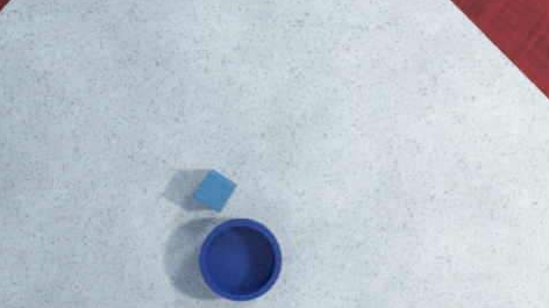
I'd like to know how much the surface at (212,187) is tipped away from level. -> 0°.
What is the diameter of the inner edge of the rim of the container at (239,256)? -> 2.0 inches.
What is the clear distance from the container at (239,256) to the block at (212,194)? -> 0.3 inches.
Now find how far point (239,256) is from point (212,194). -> 2.2 inches.
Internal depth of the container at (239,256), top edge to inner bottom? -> 0.7 inches.
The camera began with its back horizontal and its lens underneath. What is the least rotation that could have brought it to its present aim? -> 3°.
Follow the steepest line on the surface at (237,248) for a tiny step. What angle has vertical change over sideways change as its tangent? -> 0°.
